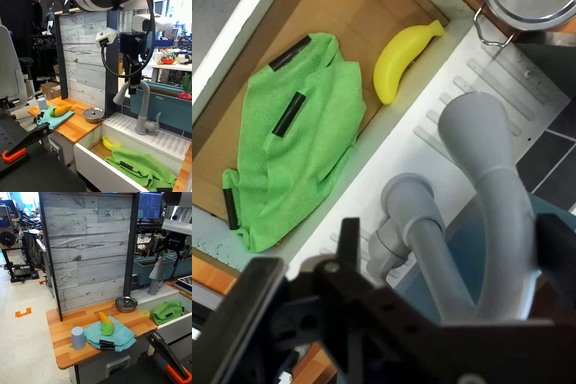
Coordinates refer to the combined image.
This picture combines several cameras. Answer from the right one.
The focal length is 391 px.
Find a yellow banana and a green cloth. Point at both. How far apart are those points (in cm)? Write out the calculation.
Yellow banana: at (403, 58), depth ≈ 40.7 cm
Green cloth: at (304, 143), depth ≈ 40.5 cm
Difference in the image plane ≈ 13.6 cm
Depth difference = 40.7 − 40.5 = 0.2 cm
Straight-line distance = √(difference in the image plane² + depth difference²) = √(13.6² + 0.2²) = 13.6 cm
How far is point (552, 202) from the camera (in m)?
0.305
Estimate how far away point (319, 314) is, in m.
0.117
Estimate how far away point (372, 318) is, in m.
0.089
